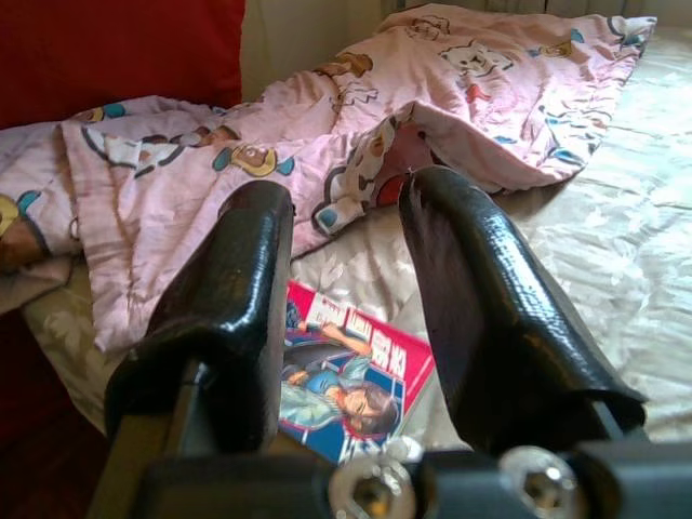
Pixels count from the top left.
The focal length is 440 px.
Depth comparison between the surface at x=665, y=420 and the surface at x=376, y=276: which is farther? My answer is the surface at x=376, y=276.
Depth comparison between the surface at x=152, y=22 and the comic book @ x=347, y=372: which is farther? My answer is the surface at x=152, y=22.
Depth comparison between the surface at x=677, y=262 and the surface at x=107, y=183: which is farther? My answer is the surface at x=107, y=183.
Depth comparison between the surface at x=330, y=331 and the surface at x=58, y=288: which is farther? My answer is the surface at x=58, y=288.
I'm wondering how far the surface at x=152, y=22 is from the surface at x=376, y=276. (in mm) roughly 634 mm
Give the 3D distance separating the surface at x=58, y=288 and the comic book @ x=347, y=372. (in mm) I'd say 411 mm.
